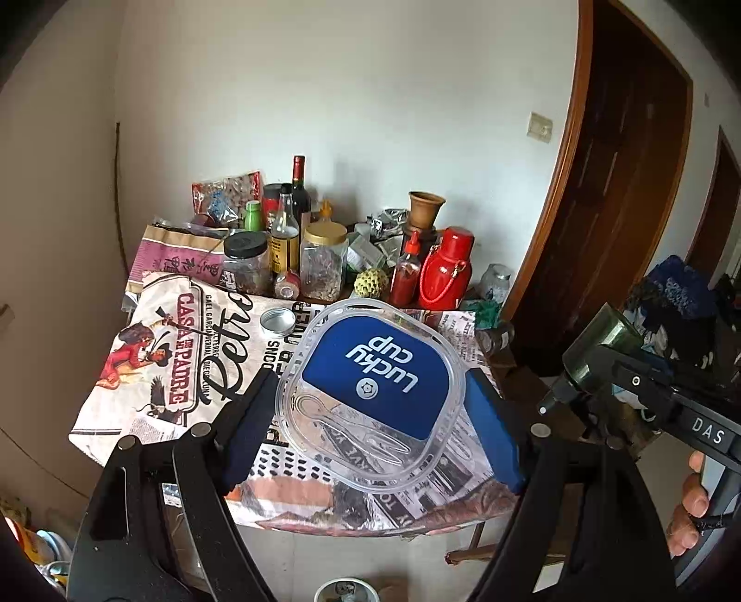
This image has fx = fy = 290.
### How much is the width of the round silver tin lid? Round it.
3 in

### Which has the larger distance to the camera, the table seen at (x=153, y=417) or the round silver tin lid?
the round silver tin lid

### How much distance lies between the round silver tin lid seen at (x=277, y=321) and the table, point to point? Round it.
12 in

